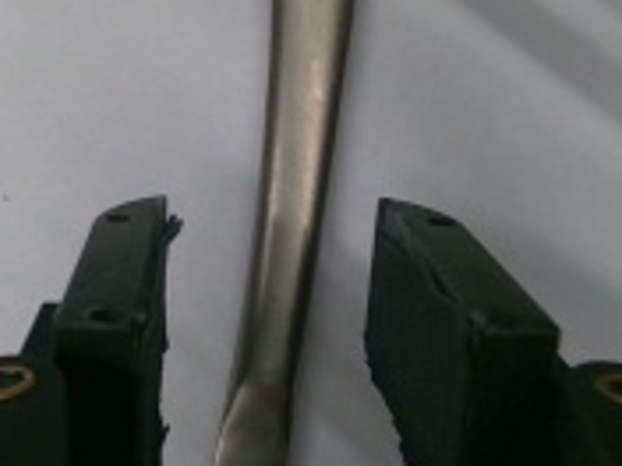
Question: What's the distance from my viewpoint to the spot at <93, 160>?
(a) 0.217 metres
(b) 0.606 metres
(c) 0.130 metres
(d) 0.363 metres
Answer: (c)

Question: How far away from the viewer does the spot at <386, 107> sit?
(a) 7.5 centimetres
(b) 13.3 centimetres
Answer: (b)

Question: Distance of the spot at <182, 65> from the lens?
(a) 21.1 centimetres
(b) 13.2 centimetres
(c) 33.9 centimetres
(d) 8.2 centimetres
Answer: (b)

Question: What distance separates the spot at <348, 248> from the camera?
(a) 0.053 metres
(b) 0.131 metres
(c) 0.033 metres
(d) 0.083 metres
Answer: (b)

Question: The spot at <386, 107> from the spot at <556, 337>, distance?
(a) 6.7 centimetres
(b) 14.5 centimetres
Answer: (a)

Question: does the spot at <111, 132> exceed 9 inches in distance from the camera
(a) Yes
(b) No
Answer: (b)

